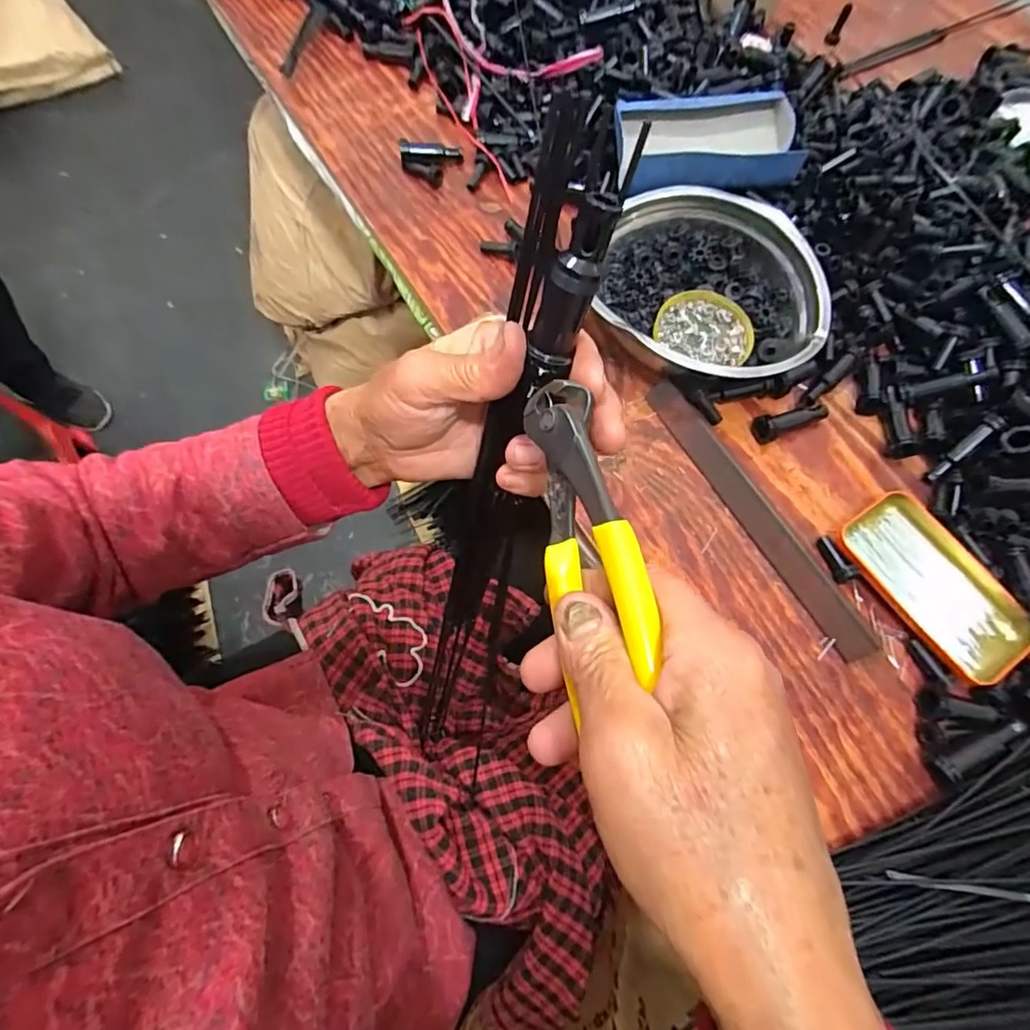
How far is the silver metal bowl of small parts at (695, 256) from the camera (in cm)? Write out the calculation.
Opposite edges: (591, 305), (831, 303)
True span ≈ 21.3 cm
Span in the image = √((831 - 591)² + (305 - 303)²) = 240 px
Focal length ≈ 560 px
Distance = focal length × true span / span in the image = 560 × 21.3 / 240 = 49.7 cm
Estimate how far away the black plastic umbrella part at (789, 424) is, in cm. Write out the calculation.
Opposite edges: (751, 434), (823, 404)
True span ≈ 6.7 cm
Span in the image = √((823 - 751)² + (434 - 404)²) = 78 px
Distance = focal length × true span / span in the image = 560 × 6.7 / 78 = 48.1 cm
